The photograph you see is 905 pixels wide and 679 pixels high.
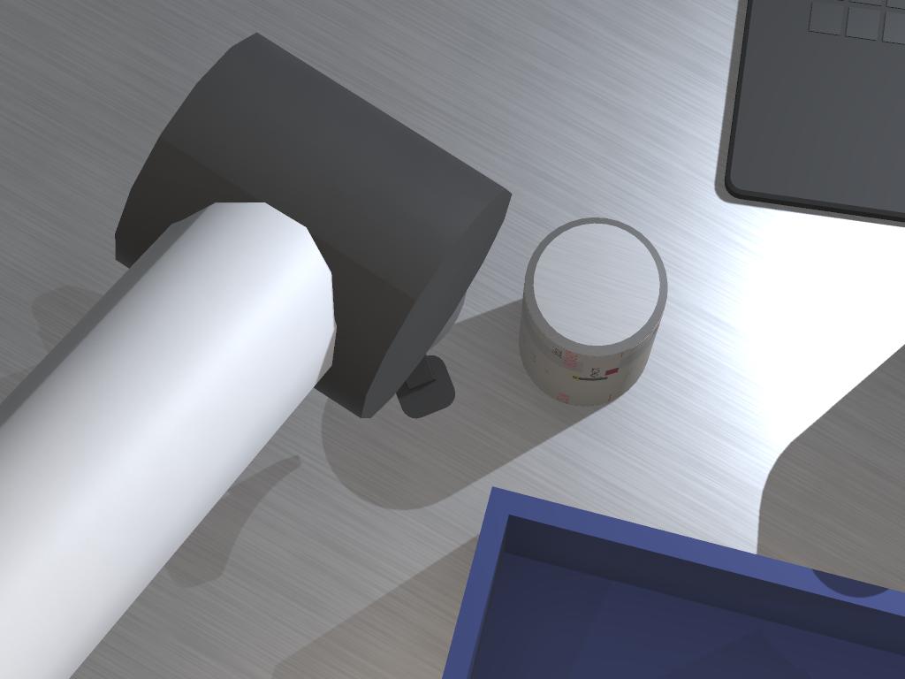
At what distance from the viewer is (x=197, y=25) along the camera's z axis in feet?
4.46

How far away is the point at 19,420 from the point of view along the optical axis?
2.839ft

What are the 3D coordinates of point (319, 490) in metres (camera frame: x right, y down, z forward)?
(-0.066, 0.075, 1.304)

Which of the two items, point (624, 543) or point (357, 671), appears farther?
point (357, 671)

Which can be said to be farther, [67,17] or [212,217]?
[67,17]

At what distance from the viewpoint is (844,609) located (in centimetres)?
119.4

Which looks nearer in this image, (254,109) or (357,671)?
(254,109)

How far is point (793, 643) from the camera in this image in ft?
4.21

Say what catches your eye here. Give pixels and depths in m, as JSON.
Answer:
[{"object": "can", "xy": [590, 310], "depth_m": 1.199}]

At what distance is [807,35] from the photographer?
52.95 inches

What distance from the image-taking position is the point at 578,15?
1.36 m

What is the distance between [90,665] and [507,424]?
238mm

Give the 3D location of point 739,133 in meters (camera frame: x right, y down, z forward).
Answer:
(0.146, -0.105, 1.333)

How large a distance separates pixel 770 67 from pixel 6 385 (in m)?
0.42

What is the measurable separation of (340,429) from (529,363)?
0.10 meters

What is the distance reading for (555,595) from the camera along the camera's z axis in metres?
1.29

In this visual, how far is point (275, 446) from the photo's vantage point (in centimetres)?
130.9

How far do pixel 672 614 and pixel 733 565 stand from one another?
11.9 centimetres
